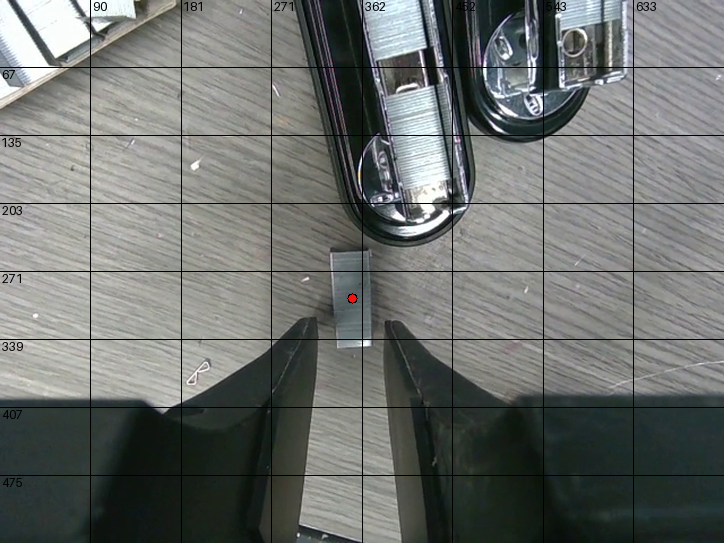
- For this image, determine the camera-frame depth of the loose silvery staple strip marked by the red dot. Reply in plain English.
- Looks like 0.149 meters.
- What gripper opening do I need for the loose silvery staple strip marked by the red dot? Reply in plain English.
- I'd say 0.013 meters.
